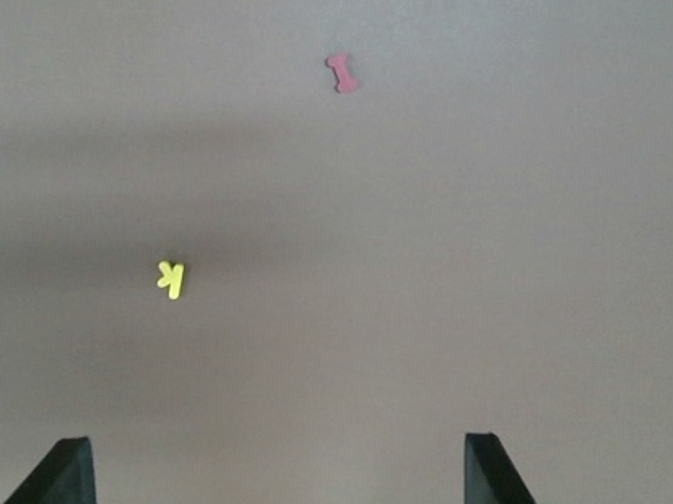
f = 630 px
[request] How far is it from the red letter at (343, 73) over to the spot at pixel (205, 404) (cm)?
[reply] 34.6 centimetres
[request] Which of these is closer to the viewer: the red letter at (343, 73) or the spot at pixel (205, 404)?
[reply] the red letter at (343, 73)
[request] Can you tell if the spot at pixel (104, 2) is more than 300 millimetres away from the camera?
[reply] yep
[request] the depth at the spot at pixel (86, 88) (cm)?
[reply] 53.1 centimetres
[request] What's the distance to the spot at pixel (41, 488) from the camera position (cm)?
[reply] 12.7 centimetres
